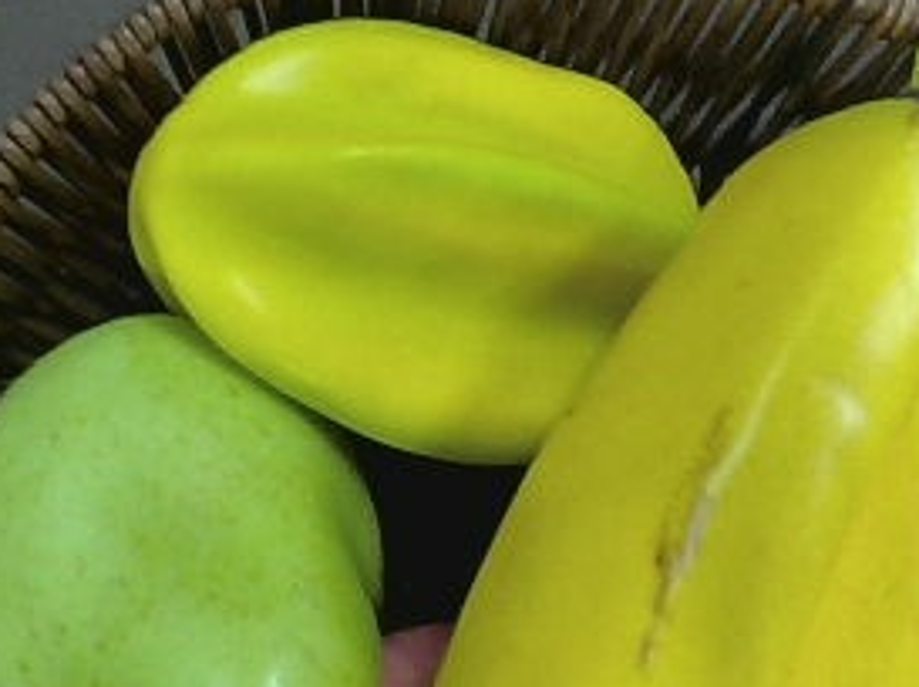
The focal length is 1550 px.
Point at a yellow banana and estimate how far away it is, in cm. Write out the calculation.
Position in the image: (644, 597)
Edge pixels: (501, 528), (799, 635)
Apparent span = √((799 − 501)² + (635 − 528)²) = 317 px
True span ≈ 4.1 cm
Distance from the camera = focal length × true span ÷ apparent span = 1550 × 4.1 ÷ 317 = 20.0 cm
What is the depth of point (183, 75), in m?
0.263
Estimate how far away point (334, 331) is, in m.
0.236
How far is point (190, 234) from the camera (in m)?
0.236
